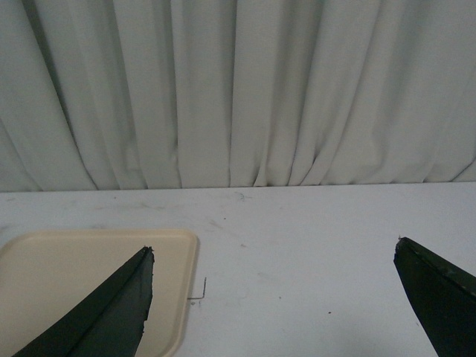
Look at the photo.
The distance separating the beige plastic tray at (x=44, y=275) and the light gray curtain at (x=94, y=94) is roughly 11.2 inches.
